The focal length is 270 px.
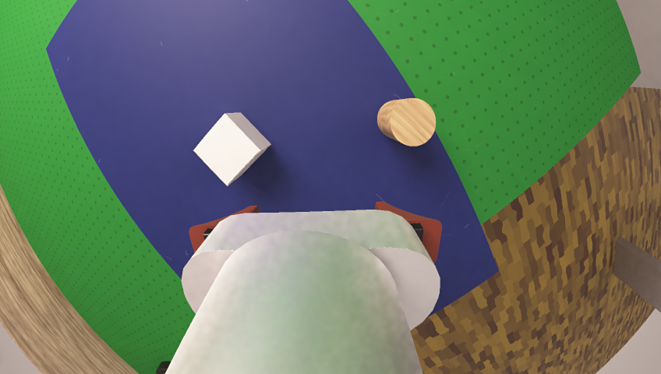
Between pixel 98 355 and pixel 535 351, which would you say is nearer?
pixel 98 355

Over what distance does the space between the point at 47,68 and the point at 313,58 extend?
0.401 m

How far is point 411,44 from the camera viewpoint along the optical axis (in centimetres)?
22.6

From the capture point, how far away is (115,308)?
1.051 ft

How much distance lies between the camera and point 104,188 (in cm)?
26.3

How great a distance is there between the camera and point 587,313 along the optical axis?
4.212 feet

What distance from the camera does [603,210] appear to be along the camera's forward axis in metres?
1.031

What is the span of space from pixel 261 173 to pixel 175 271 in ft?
0.585

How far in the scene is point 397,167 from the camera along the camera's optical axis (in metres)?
0.259

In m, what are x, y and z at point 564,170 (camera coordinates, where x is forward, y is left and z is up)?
(0.962, -1.126, 0.081)

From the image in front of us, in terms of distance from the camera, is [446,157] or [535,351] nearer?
[446,157]

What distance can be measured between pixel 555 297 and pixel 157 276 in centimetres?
195.1

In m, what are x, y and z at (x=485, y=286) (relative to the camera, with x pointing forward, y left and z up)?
(1.123, -0.760, -0.488)

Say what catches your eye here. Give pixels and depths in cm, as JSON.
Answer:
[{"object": "cylinder", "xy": [407, 121], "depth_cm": 19.3}, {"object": "block", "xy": [231, 146], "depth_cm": 20.8}]

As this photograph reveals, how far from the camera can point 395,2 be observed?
0.703ft

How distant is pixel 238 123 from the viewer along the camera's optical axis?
213mm

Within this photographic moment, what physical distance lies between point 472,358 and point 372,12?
6.054 feet

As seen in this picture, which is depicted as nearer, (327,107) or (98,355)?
(327,107)
